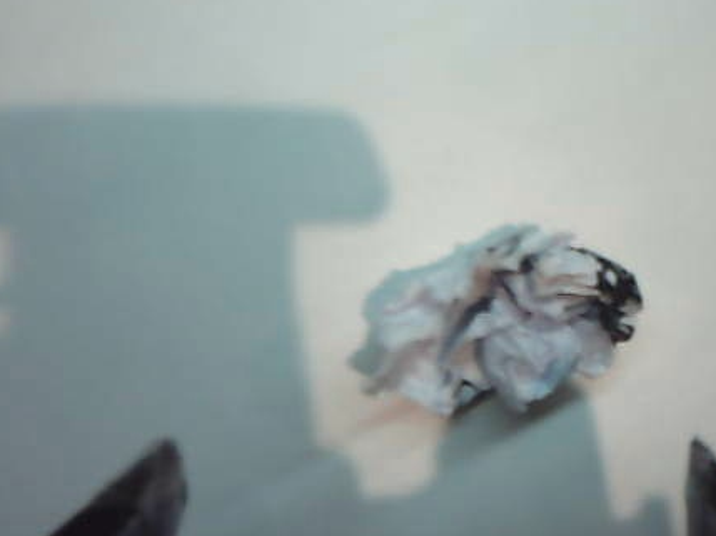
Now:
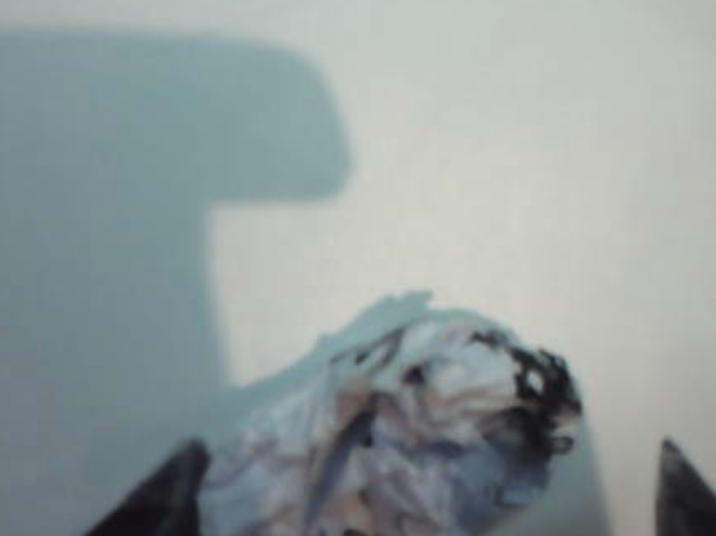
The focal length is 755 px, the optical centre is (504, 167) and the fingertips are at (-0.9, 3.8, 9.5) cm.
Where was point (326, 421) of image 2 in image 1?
[466, 283]
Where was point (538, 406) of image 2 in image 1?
[611, 299]
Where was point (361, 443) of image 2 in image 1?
[483, 311]
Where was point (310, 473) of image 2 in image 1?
[448, 323]
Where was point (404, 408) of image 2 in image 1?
[516, 290]
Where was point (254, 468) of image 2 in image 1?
[413, 310]
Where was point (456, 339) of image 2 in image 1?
[557, 244]
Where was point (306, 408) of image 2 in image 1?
[449, 277]
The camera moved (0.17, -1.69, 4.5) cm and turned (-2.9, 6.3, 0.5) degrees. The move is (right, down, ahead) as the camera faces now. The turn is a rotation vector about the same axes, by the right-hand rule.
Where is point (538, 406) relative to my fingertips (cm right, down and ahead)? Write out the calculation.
Same point in image 1: (611, 299)
Lens distortion: small
Corrected for the turn = (611, 299) rotated by (2.9, -6.3, -0.5) degrees = (528, 258)
Shift in y = 258 - 406 = -148 px
Pixels from centre = 258 - 167 = 91 px
Depth = (focal length × move down - pixels from centre × move ahead) / shift = (755 × (-1.69) - 91 × 4.5) / (-148) = (-1275.95 - 409.5) / (-148) = -1685.45 / (-148) = 11.4 cm
Right of the camera = (x - centre x) × depth / focal length = (538 - 504) × 11.4 / 755 = 0.5 cm
Down from the camera = (y - centre y) × depth / focal length = (406 - 167) × 11.4 / 755 = 3.6 cm
From the fingertips = (right, down, depth) - fingertips = (0.5, 3.6, 11.4) - (-0.9, 3.8, 9.5) = (1.4, -0.2, 1.9) cm
Would the fingertips close on that exact spot? no
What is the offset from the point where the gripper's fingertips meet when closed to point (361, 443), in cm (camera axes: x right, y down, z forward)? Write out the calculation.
Same point in image 1: (483, 311)
Lens distortion: small
Corrected for the turn = (483, 311) rotated by (2.9, -6.3, -0.5) degrees = (401, 273)
Shift in y = 273 - 443 = -170 px
Pixels from centre = 273 - 167 = 106 px
Depth = (focal length × move down - pixels from centre × move ahead) / shift = (755 × (-1.69) - 106 × 4.5) / (-170) = (-1275.95 - 477) / (-170) = -1752.95 / (-170) = 10.3 cm
Right of the camera = (x - centre x) × depth / focal length = (361 - 504) × 10.3 / 755 = -2.0 cm
Down from the camera = (y - centre y) × depth / focal length = (443 - 167) × 10.3 / 755 = 3.8 cm
From the fingertips = (right, down, depth) - fingertips = (-2.0, 3.8, 10.3) - (-0.9, 3.8, 9.5) = (-1.1, 0.0, 0.8) cm
Would the fingertips close on that exact spot? maybe
